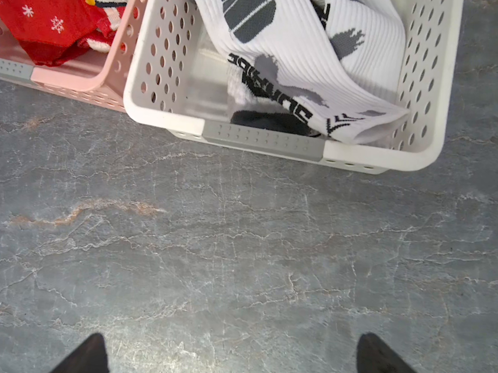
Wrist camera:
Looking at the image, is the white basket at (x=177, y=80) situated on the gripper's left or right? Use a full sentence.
Aligning the TCP with the white basket at (x=177, y=80) requires a shift to the left.
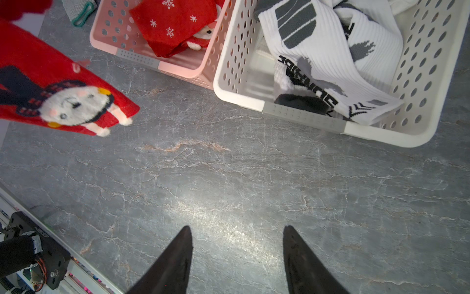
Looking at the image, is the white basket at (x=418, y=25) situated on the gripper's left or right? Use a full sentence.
Aligning the TCP with the white basket at (x=418, y=25) requires a shift to the right.
